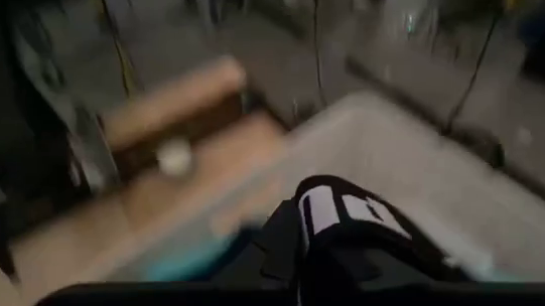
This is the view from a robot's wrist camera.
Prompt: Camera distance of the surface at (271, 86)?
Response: About 185.1 cm.

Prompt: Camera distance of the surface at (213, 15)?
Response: About 240.8 cm.

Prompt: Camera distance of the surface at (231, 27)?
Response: About 228.4 cm.

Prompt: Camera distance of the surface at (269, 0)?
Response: About 245.9 cm.

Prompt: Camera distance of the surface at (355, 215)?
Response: About 8.7 cm.

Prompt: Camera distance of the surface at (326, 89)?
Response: About 177.8 cm.

